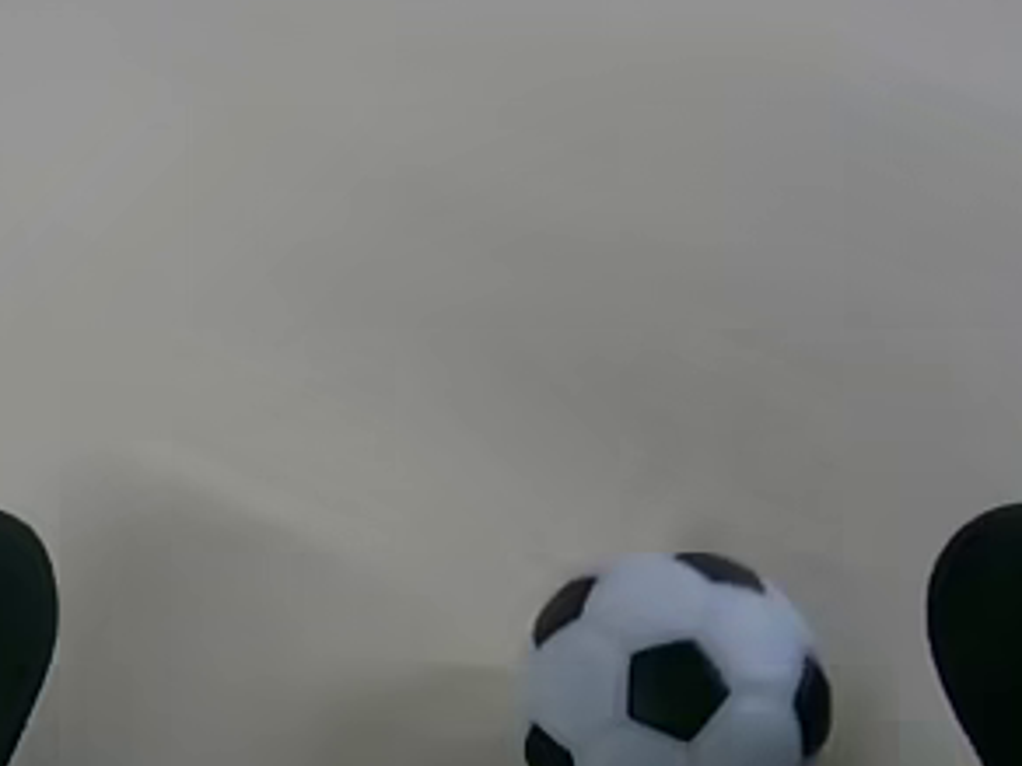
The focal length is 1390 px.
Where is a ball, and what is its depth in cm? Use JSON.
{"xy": [680, 690], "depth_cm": 9.1}
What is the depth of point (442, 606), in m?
0.114
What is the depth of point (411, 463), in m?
0.123
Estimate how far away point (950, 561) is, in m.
0.097
